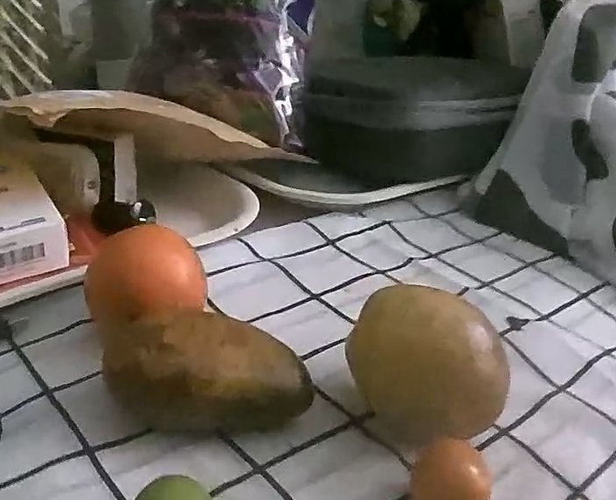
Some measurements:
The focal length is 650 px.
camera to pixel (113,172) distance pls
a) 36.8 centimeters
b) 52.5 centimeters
a) 36.8 centimeters
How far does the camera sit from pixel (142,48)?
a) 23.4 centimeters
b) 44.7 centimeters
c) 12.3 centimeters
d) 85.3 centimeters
b) 44.7 centimeters
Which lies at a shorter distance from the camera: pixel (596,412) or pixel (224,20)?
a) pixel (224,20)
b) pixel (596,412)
b) pixel (596,412)
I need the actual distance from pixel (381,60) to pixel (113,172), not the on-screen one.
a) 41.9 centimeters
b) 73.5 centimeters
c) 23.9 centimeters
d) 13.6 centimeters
c) 23.9 centimeters
